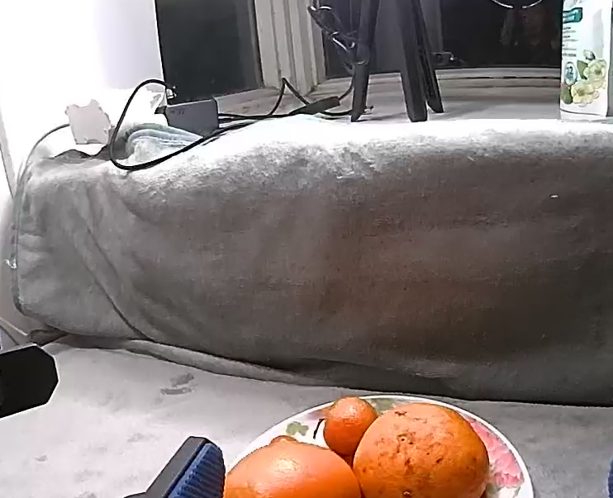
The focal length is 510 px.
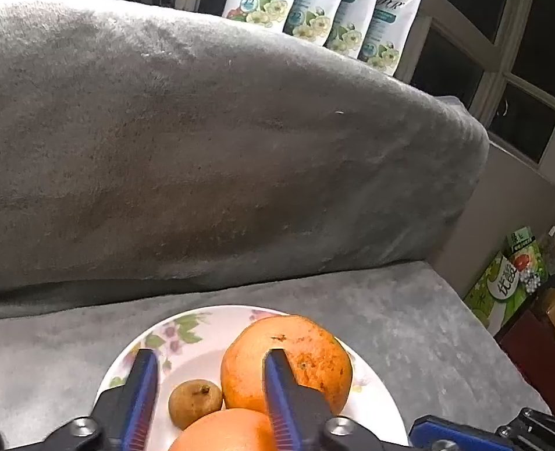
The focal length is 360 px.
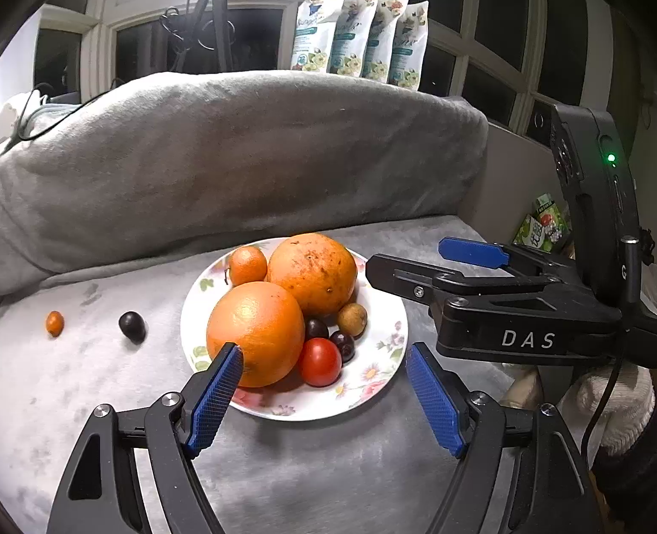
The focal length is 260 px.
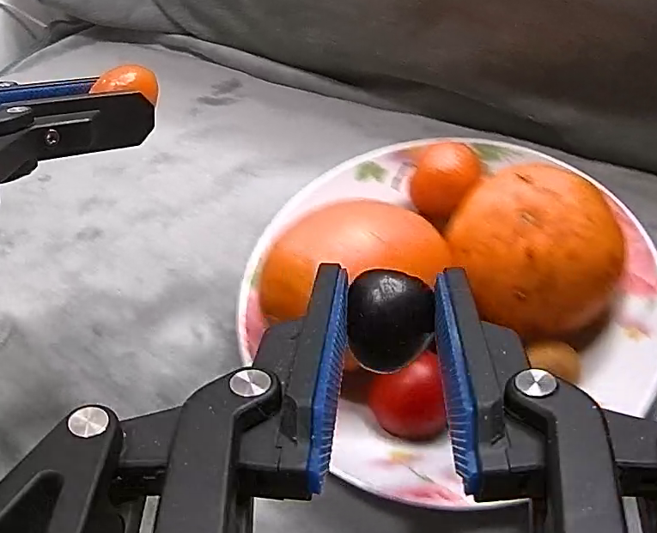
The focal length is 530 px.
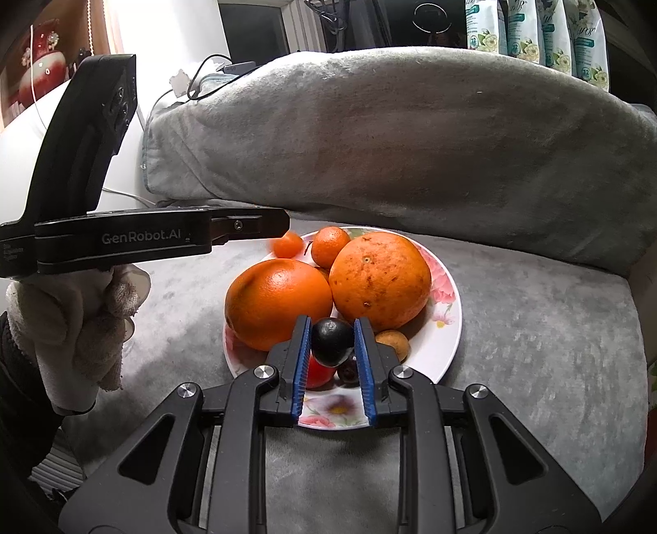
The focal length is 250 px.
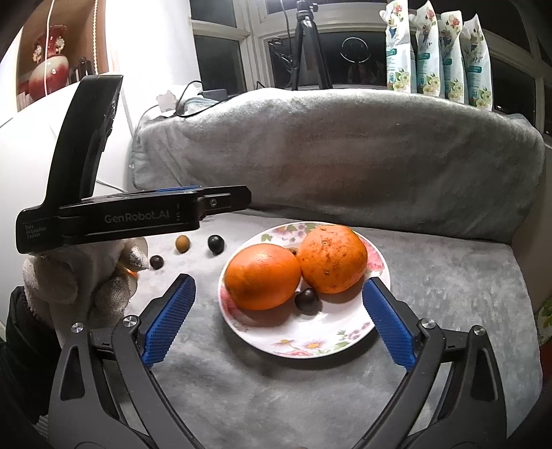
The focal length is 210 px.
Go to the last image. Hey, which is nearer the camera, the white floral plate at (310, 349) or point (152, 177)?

The white floral plate at (310, 349).

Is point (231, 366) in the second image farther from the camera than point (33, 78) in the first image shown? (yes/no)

No.

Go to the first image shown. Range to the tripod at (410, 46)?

400 millimeters.

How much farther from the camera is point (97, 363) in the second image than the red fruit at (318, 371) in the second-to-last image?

39 millimeters.

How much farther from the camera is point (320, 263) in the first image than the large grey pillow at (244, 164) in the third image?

121 millimeters.

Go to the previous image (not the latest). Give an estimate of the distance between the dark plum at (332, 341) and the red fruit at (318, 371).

47 millimeters.

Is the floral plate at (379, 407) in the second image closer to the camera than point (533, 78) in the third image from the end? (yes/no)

Yes.

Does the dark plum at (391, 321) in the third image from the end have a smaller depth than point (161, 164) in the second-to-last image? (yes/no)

Yes.

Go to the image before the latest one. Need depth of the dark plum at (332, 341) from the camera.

112 millimeters.

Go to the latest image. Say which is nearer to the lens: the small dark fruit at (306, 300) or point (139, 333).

Point (139, 333).

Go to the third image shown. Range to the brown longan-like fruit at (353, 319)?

204 millimeters.

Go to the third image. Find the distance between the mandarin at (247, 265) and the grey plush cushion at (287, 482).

167 millimeters.

